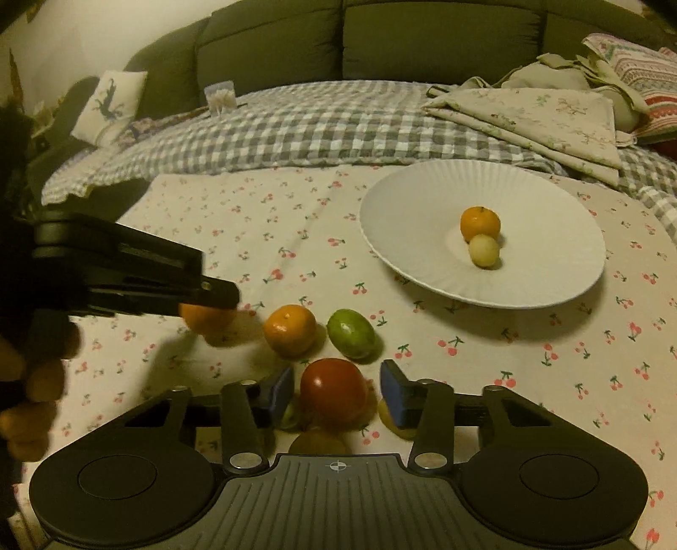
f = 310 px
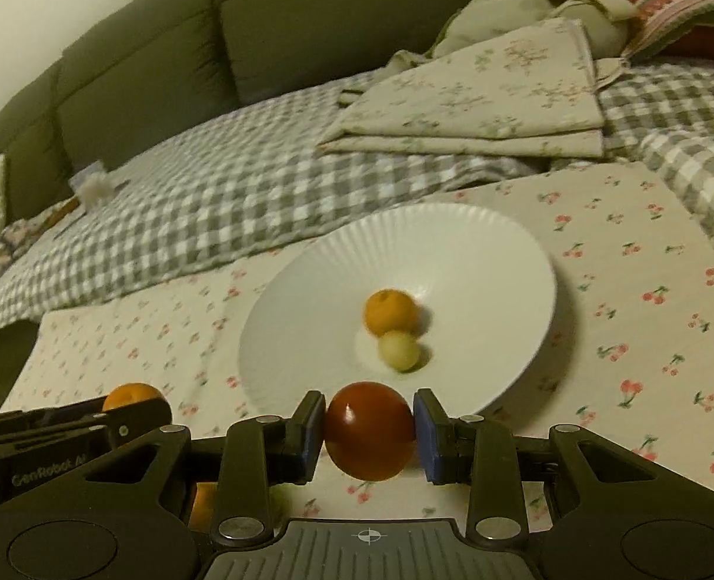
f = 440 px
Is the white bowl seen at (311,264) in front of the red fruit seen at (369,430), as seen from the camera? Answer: No.
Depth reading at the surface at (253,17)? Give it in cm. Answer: It's about 81.0 centimeters away.
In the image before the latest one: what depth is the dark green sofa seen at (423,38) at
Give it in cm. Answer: It's about 62.4 centimeters away.
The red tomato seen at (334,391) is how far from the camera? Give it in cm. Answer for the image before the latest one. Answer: It's 15.8 centimeters away.
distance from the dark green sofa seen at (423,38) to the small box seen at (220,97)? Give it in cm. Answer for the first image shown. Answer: ~55.5 centimeters
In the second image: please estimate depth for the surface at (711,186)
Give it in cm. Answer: Estimated at 23.1 centimeters.
